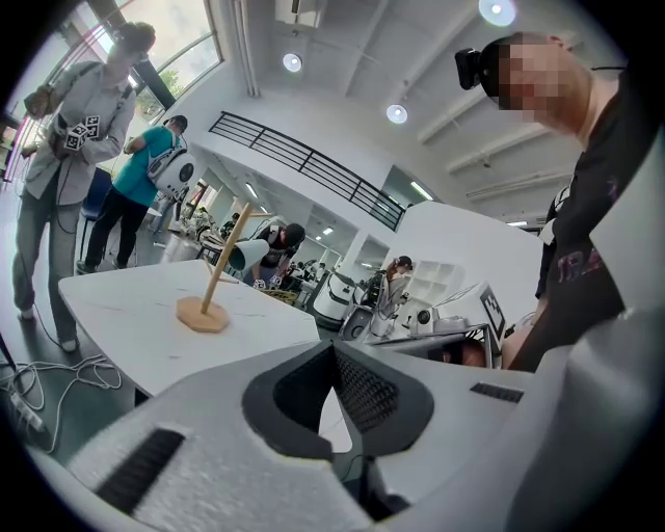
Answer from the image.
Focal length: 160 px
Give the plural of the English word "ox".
Oxen
Quick one: depth of the point at [196, 295] (m)?
0.42
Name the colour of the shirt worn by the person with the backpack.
Teal
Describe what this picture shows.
A fisheye view of a bright, high-ceilinged workspace where several people stand or work around robotic equipment, with a wooden stand on a white table and a grey and black gripper in the foreground.
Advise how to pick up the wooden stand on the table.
Grip its upright post firmly and lift it straight up, keeping it level so anything hanging on it doesn't slip off.
Estimate the true distance between the tree at pixel [202, 314] and the point at [358, 139]. Give it in m.
4.84
what is distance of the tree at pixel [202, 314] to the camera
Give it in m.
0.35
